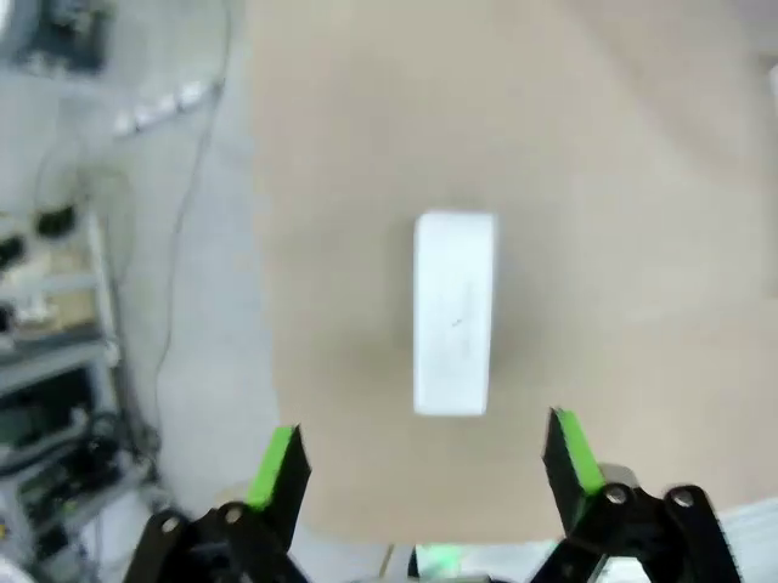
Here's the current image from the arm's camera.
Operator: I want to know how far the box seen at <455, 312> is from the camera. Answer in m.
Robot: 0.274
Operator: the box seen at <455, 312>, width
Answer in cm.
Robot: 5.0
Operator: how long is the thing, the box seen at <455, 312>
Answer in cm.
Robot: 13.4
